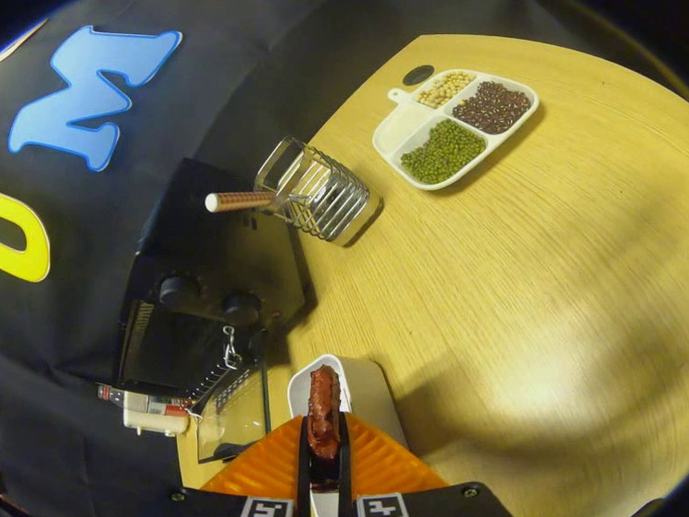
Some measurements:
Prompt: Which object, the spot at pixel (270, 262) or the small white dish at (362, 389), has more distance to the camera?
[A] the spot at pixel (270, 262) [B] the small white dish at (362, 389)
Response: A

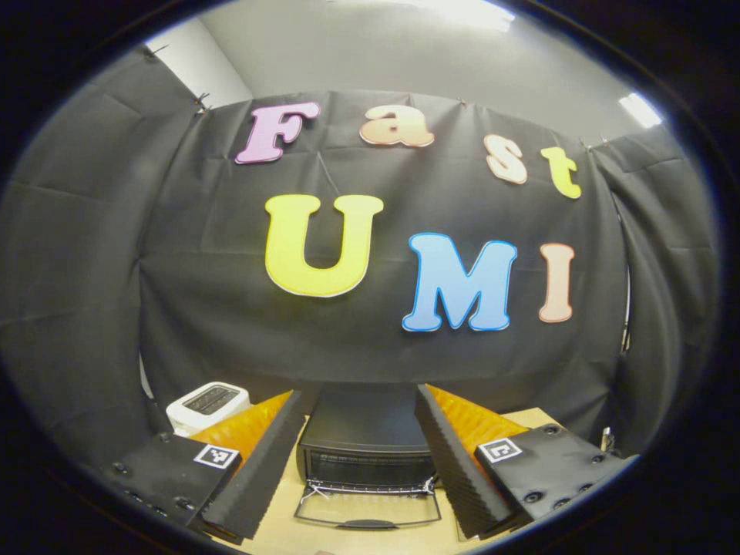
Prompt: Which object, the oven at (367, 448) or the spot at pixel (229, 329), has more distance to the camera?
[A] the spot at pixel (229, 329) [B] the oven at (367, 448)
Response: A

